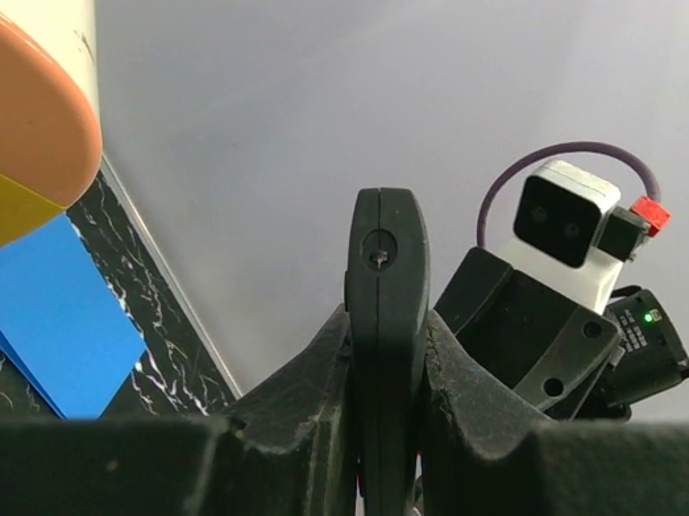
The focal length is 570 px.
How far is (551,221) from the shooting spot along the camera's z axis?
0.271 metres

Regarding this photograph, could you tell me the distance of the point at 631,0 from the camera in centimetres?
65.9

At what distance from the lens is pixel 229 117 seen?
79.9 centimetres

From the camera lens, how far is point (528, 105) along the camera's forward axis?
0.718m

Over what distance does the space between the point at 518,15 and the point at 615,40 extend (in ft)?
0.413

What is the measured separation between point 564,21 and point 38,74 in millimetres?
605

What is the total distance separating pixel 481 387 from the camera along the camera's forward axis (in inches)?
3.51

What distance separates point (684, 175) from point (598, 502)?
81.2 cm

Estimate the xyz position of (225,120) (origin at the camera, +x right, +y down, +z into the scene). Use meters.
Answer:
(-0.161, -0.190, 0.800)

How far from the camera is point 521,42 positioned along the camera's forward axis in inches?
27.48

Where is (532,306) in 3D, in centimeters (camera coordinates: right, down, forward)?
(8.8, 2.2, 25.9)

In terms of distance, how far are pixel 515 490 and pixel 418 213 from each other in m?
0.065

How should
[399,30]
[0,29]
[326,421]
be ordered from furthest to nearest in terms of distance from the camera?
1. [399,30]
2. [0,29]
3. [326,421]

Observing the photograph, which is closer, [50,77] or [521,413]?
[521,413]

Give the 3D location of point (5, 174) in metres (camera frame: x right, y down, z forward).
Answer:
(-0.201, -0.050, 0.358)

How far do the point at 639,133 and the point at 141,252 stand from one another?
67.0cm

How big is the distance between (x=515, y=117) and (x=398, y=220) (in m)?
0.687

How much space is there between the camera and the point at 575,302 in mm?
252

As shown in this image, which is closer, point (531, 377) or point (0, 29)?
point (531, 377)

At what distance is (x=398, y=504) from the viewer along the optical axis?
0.110 meters

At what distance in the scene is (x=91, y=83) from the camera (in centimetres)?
35.8

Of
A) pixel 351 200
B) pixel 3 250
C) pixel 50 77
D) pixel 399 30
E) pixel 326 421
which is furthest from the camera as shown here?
pixel 351 200

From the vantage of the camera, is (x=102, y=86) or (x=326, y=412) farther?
(x=102, y=86)
